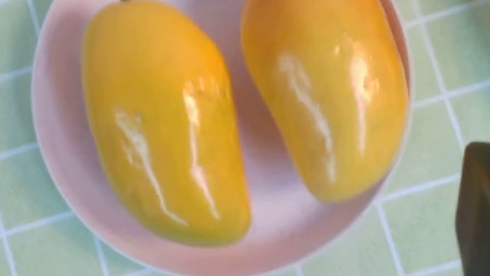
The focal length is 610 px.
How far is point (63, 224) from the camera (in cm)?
32.4
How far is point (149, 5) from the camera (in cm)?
27.1
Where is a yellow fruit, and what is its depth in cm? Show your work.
Location: (156, 76)
Opposite edges: (92, 132), (235, 110)
Apparent span = √((235 - 92)² + (132 - 110)²) = 145 px
True span ≈ 6.4 cm
Distance from the camera = focal length · true span / apparent span = 610 · 6.4 / 145 = 26.9 cm
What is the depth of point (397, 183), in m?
0.305
